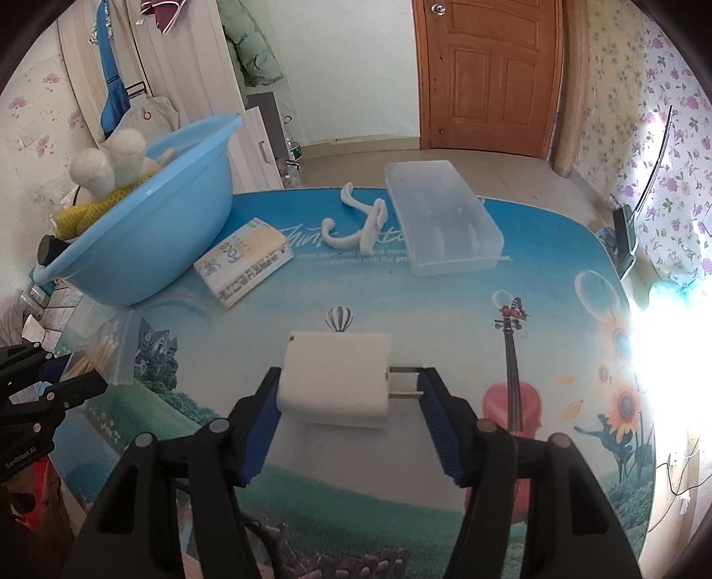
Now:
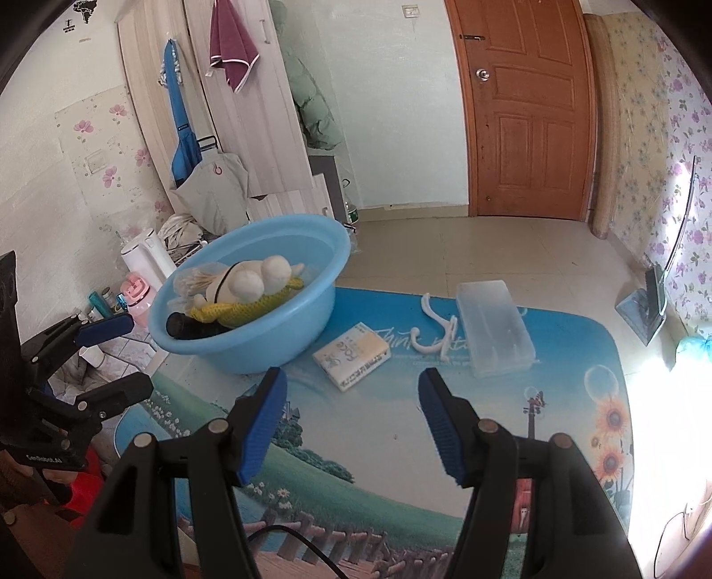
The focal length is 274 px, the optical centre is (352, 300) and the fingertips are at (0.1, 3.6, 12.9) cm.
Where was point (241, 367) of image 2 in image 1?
[118, 293]
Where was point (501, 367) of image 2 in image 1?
[451, 258]
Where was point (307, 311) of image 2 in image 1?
[179, 205]
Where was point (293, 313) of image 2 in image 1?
[147, 201]
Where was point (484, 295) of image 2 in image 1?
[423, 176]
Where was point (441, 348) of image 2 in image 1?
[361, 238]
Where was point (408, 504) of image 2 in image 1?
[314, 479]
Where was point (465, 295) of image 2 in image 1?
[395, 175]
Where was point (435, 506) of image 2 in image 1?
[357, 486]
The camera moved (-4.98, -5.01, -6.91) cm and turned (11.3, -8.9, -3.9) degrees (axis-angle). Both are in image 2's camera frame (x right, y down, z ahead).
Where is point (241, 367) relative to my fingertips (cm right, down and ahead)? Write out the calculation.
In image 1: (118, 293)
Lens distortion: too large to triangulate
Depth by eye ~ 25.4 cm
Right of the camera ~ -11.1 cm
Down from the camera ~ 6.7 cm
Offset = (right, down, depth) - fingertips = (-11.1, 6.7, 25.4) - (0.1, 3.6, 12.9) = (-11.2, 3.1, 12.5) cm
Between the fingers? no
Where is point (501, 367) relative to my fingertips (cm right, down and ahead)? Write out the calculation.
In image 1: (451, 258)
Lens distortion: too large to triangulate
Depth by eye ~ 21.3 cm
Right of the camera ~ 13.3 cm
Down from the camera ~ 5.9 cm
Offset = (right, down, depth) - fingertips = (13.3, 5.9, 21.3) - (0.1, 3.6, 12.9) = (13.2, 2.3, 8.4) cm
Between the fingers? no
